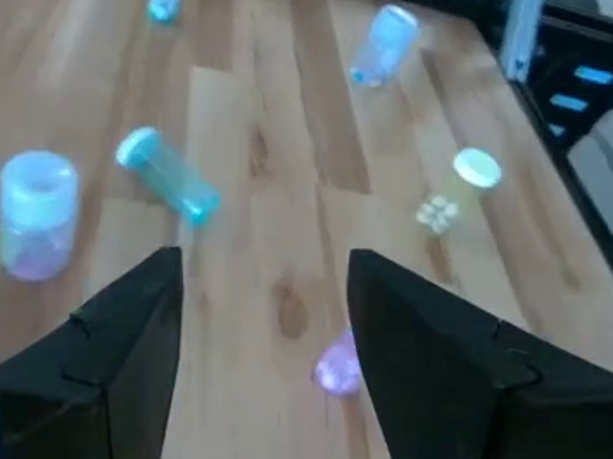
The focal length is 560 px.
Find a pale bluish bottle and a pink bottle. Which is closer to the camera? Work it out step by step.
Pale bluish bottle: pixel (396, 28), depth ≈ 44.2 cm
Pink bottle: pixel (337, 373), depth ≈ 28.0 cm
Depths: 28.0 < 44.2
Answer: pink bottle
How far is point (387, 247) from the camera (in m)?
0.36
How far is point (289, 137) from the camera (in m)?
0.40
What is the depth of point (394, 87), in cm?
48.6
